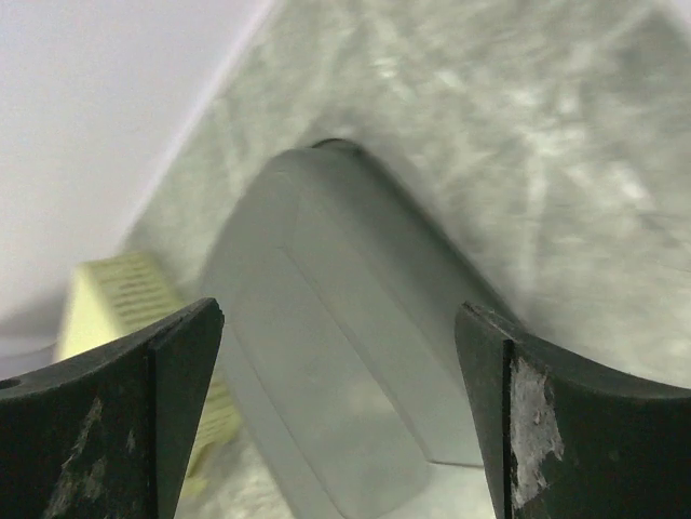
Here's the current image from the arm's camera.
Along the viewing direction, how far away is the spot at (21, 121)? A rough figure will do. Approx. 16 inches
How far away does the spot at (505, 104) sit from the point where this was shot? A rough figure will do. Approx. 11 inches
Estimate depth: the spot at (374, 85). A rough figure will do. Approx. 13 inches
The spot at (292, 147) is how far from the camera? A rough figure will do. Approx. 16 inches
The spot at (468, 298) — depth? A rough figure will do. Approx. 11 inches
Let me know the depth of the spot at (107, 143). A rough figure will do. Approx. 18 inches
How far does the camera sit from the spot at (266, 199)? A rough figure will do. Approx. 13 inches
